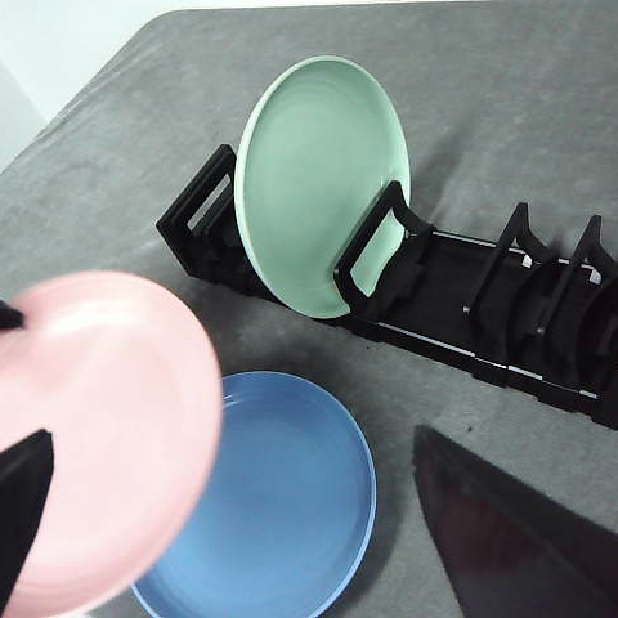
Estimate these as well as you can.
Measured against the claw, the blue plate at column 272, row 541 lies right.
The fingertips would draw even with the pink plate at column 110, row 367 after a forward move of twenty-three centimetres.
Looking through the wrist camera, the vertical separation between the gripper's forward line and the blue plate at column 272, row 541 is twenty-three centimetres down.
